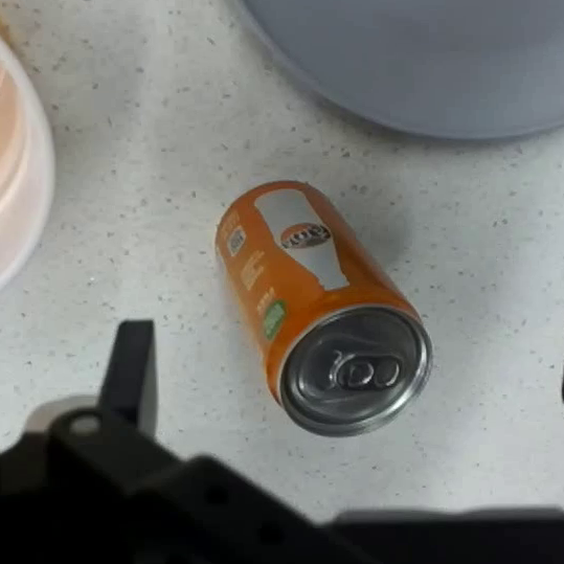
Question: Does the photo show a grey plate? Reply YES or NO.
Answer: YES

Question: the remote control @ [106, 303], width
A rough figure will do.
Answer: I don't see the remote control anywhere in the frame.

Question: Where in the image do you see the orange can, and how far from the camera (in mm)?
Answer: [316, 300], 248 millimetres

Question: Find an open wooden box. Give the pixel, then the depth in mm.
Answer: I don't see the open wooden box anywhere in the frame.

